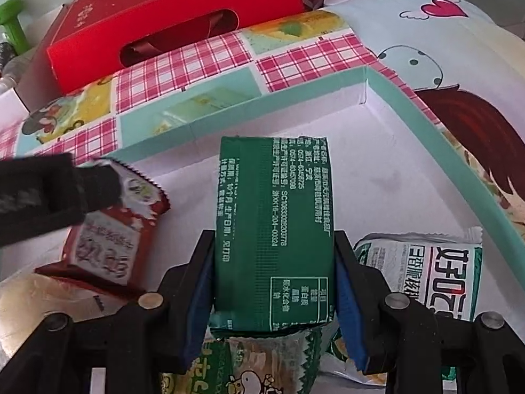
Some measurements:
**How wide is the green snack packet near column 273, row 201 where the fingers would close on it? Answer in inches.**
About 1.5 inches across.

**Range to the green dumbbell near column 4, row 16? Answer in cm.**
Close to 40.6 centimetres.

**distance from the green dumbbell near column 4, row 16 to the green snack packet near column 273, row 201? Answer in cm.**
roughly 61.9 centimetres

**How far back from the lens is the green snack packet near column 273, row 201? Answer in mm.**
Close to 109 millimetres.

